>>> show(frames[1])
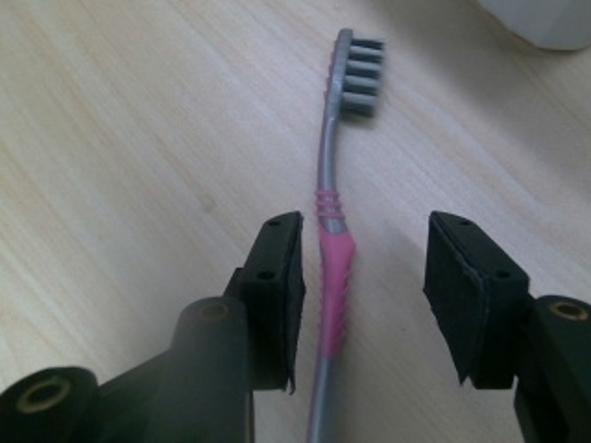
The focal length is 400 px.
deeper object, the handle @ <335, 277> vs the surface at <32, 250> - The surface at <32, 250>.
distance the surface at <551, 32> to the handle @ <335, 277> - 0.101 metres.
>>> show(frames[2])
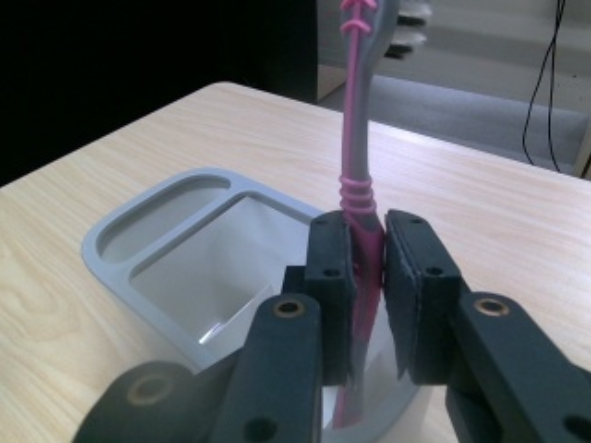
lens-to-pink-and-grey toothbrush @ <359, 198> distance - 0.098 metres.
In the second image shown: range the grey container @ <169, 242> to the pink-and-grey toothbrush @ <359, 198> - 0.102 metres.
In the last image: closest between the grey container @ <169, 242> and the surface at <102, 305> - The grey container @ <169, 242>.
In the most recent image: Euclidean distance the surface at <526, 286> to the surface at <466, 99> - 1.362 metres.
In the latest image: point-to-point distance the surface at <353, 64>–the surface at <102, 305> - 0.273 metres.
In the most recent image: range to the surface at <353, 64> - 0.095 metres.
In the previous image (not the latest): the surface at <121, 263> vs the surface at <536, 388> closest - The surface at <536, 388>.
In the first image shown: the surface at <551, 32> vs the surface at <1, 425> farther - The surface at <551, 32>.
